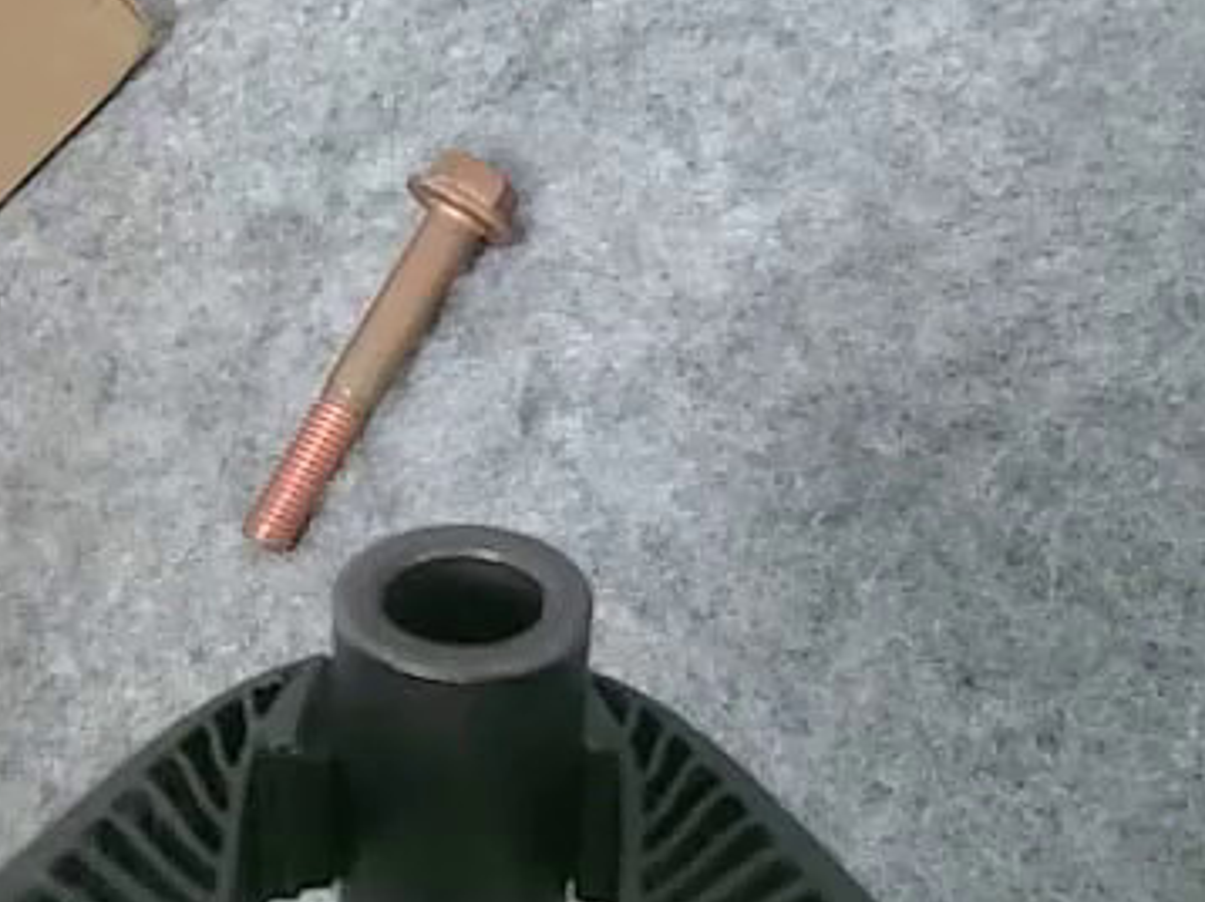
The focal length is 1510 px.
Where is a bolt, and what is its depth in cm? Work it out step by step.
Location: (462, 190)
Endpoints: (262, 488), (489, 170)
Size in pixels = sqrt((489 - 262)**2 + (488 - 170)**2) = 391 px
Real size ~ 6.7 cm
Depth = focal length * real size / size in pixels = 1510 * 6.7 / 391 = 25.9 cm
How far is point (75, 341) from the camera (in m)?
0.29
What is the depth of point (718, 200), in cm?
25.9
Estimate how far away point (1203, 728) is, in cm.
20.6
